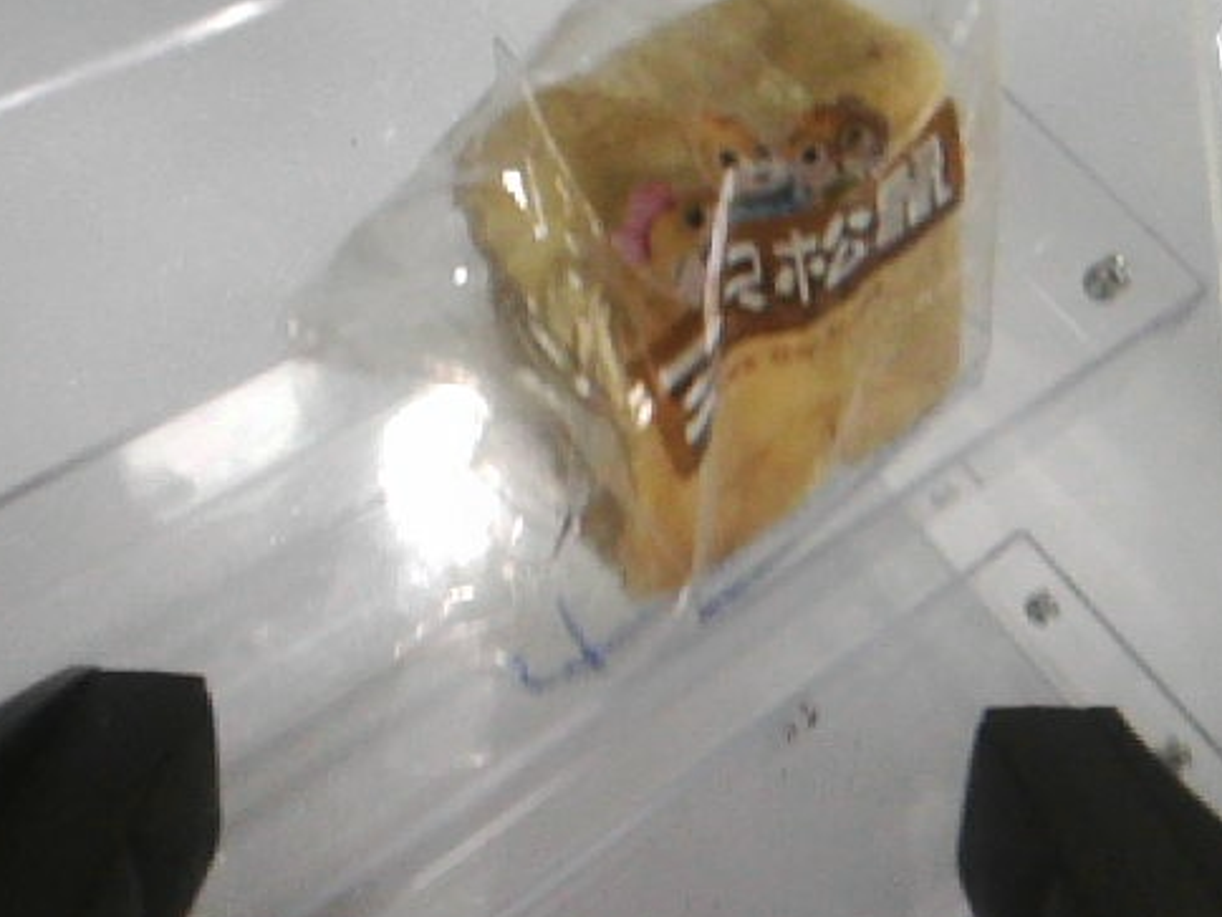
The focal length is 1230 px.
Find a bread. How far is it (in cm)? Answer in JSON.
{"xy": [715, 218], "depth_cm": 15.7}
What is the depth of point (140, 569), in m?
0.32
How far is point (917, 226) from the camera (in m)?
0.18
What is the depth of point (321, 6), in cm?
42.2
